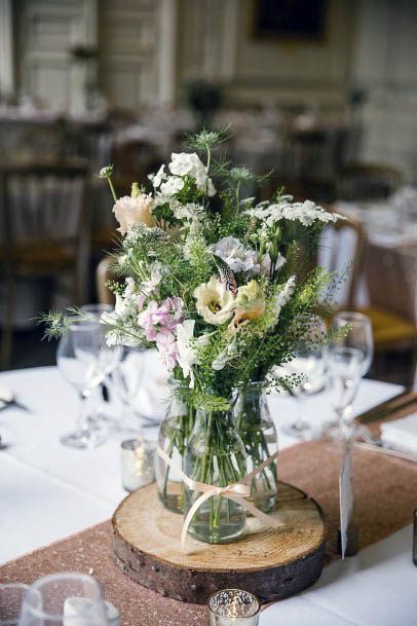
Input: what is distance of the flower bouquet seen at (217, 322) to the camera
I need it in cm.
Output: 133.2
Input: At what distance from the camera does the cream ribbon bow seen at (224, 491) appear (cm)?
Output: 140.4
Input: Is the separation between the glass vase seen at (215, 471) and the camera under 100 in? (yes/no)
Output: Yes.
